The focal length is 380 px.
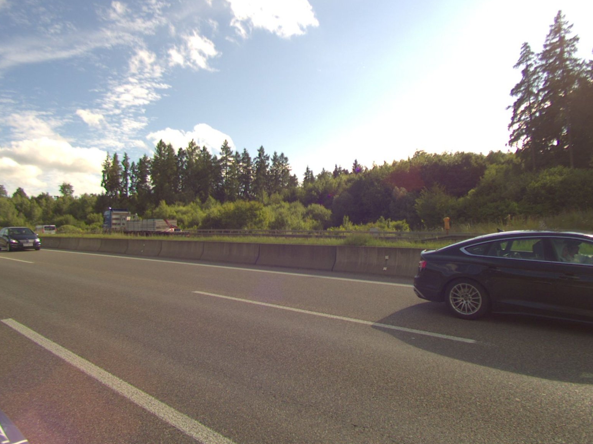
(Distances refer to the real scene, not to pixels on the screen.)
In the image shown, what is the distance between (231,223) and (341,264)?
38677 mm

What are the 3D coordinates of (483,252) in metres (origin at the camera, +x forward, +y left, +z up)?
(6.82, -3.31, -0.52)

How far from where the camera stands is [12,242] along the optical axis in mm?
25526

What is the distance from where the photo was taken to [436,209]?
142 ft

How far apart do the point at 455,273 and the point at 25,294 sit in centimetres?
919

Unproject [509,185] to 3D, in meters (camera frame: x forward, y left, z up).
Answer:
(42.08, -23.19, 3.90)

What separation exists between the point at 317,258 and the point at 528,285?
7.72 meters

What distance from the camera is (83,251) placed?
81.1 ft

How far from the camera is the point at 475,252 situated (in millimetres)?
6773

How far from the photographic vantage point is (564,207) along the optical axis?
35223 millimetres

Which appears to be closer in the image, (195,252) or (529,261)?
(529,261)

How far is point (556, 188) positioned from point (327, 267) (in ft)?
110

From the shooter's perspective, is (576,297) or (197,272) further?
(197,272)

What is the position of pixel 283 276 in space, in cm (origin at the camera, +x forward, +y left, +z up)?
(1123, 38, -155)

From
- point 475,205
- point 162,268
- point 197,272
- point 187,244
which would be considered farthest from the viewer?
point 475,205

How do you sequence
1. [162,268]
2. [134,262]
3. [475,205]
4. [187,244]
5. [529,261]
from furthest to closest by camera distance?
[475,205] → [187,244] → [134,262] → [162,268] → [529,261]

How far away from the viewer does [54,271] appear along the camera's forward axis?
44.3 feet

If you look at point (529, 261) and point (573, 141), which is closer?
point (529, 261)

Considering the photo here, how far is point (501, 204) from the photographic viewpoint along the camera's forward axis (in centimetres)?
3817

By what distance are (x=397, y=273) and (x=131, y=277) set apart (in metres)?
8.27

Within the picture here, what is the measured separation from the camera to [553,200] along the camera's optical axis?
36.5m

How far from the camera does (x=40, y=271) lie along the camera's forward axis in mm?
13674

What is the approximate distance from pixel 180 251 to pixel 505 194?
3534 centimetres
